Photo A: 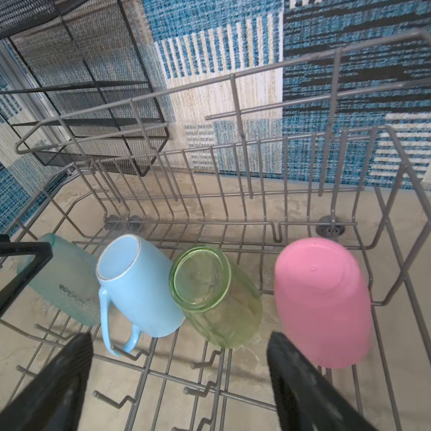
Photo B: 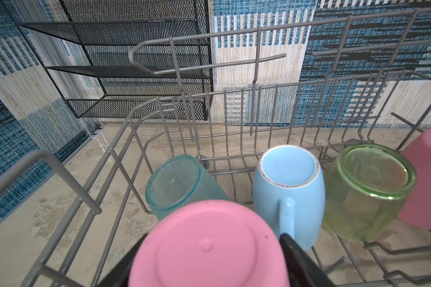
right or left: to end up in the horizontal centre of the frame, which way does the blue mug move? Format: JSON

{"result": "left"}

